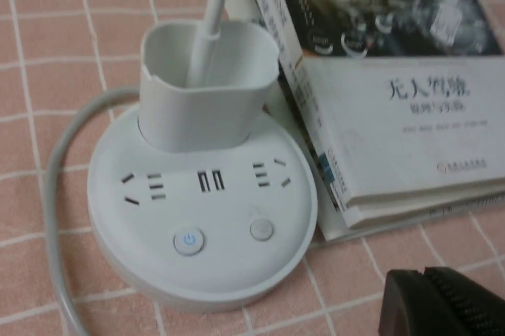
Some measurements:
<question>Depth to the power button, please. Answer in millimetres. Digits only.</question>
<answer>244</answer>
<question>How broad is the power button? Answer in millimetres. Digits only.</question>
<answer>16</answer>
